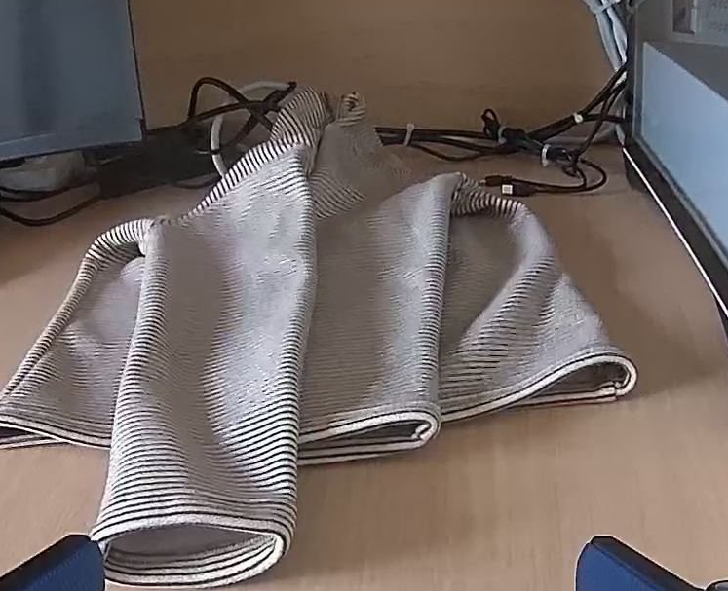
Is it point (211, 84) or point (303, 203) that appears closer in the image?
point (303, 203)

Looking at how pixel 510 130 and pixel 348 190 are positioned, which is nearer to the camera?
pixel 348 190

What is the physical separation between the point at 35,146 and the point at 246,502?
37.8 cm

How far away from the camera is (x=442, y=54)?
2.058 feet

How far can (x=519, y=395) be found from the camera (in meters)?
0.318

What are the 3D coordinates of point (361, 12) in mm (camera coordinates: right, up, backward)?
(-1, 253, -616)

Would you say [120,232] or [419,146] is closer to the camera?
[120,232]

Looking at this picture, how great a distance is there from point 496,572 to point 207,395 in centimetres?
15.8

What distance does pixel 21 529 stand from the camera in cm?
28.9

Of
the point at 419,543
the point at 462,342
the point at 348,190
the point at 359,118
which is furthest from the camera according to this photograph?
the point at 359,118

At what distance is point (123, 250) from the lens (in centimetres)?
49.0

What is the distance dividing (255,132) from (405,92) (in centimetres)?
14.2

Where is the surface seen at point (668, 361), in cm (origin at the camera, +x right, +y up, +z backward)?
(15.7, -3.1, -35.4)

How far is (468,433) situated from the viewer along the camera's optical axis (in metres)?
0.318

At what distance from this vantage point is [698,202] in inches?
16.35

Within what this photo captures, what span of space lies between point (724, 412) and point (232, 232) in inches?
12.33

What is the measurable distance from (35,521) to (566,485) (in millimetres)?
233

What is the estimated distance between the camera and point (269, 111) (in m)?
0.591

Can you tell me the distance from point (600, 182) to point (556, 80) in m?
0.131

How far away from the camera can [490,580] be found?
245 millimetres

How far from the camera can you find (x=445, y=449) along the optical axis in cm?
31.0

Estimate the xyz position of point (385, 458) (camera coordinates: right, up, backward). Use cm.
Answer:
(0.9, -7.0, -30.8)

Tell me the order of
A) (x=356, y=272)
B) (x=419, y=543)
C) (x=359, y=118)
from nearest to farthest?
(x=419, y=543)
(x=356, y=272)
(x=359, y=118)
